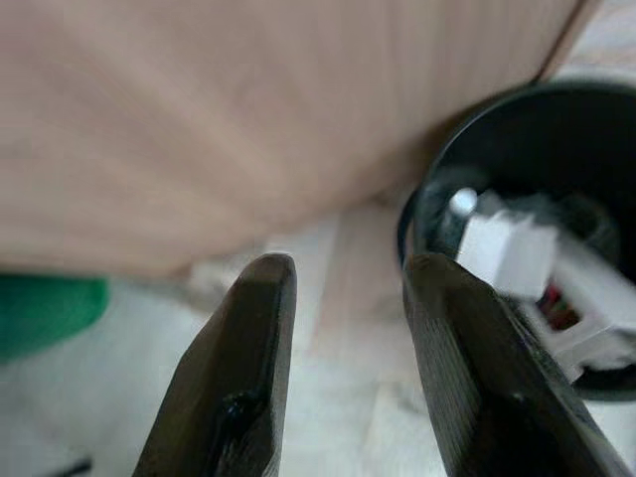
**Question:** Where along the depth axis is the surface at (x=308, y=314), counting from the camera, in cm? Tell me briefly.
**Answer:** 67.6 cm or so.

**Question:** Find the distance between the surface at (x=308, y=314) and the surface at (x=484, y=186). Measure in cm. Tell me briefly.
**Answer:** Close to 34.0 cm.

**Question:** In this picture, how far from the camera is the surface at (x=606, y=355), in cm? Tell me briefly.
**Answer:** I'd say 37.3 cm.

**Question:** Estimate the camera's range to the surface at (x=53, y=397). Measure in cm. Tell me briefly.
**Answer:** Maybe 83.1 cm.

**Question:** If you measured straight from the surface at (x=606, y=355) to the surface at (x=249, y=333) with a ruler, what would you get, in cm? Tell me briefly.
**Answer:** Estimated: 42.7 cm.

